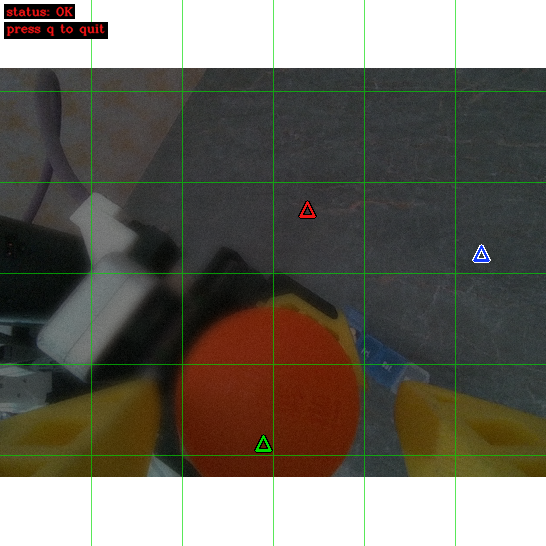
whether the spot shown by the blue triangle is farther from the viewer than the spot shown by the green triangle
yes
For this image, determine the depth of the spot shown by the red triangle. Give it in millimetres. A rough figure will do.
504 mm
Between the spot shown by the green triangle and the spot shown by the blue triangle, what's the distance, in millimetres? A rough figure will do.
393 mm
